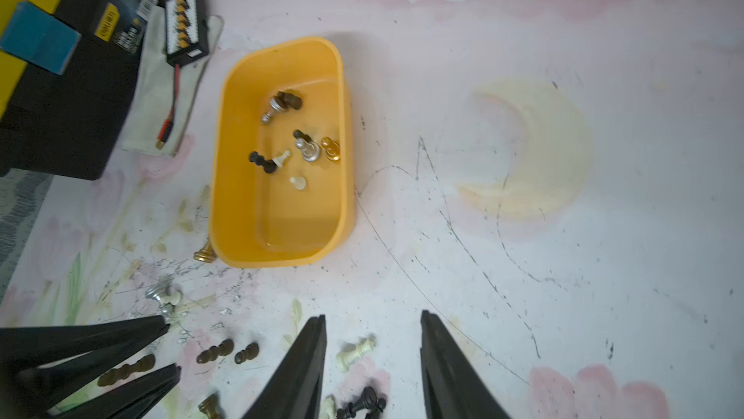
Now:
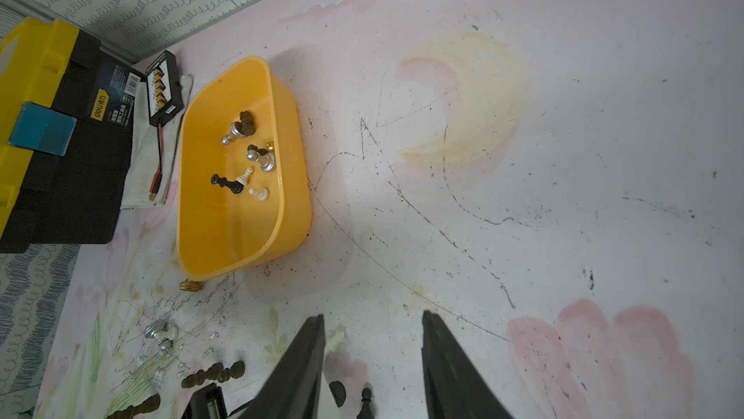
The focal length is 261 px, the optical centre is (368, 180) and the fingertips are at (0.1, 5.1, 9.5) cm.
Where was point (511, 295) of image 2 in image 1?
[539, 347]
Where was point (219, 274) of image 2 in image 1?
[263, 268]
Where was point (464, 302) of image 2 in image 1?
[495, 342]
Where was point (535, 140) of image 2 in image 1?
[588, 215]
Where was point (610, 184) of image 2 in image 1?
[645, 274]
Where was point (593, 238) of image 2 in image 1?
[620, 316]
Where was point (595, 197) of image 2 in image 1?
[630, 282]
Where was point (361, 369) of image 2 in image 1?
[384, 378]
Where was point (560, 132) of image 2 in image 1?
[612, 215]
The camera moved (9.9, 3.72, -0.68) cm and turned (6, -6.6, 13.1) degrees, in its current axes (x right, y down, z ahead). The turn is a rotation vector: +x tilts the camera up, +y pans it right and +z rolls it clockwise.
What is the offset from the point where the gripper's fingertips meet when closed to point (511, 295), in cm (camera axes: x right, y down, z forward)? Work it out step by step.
Match in image 1: (539, 347)
Lens distortion: small
Without the rotation = (539, 347) rotated by (-6, 6.6, -13.1) degrees = (645, 352)
Disparity in x = 645 - 511 = 134 px
Pixels from centre = 645 - 368 = 277 px
Depth = (focal length * move right - pixels from centre * move ahead) / disparity = (261 * 9.9 - 277 * (-0.68)) / 134 = (2583.9 - (-188.36)) / 134 = 2772.26 / 134 = 20.7 cm
Right of the camera ≈ 11.4 cm
Down from the camera ≈ 8.6 cm
From the fingertips = (right, down, depth) - fingertips = (11.4, 8.6, 20.7) - (0.1, 5.1, 9.5) = (11.3, 3.5, 11.2) cm
Between the fingers? no
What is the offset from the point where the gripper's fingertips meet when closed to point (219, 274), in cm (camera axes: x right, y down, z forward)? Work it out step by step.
Match in image 1: (263, 268)
Lens distortion: small
Without the rotation = (263, 268) rotated by (-6, 6.6, -13.1) degrees = (318, 315)
Disparity in x = 318 - 219 = 99 px
Pixels from centre = 318 - 368 = -50 px
Depth = (focal length * move right - pixels from centre * move ahead) / disparity = (261 * 9.9 - (-50) * (-0.68)) / 99 = (2583.9 - 34) / 99 = 2549.9 / 99 = 25.8 cm
Right of the camera ≈ -14.7 cm
Down from the camera ≈ 8.7 cm
From the fingertips = (right, down, depth) - fingertips = (-14.7, 8.7, 25.8) - (0.1, 5.1, 9.5) = (-14.8, 3.6, 16.3) cm
Between the fingers? no
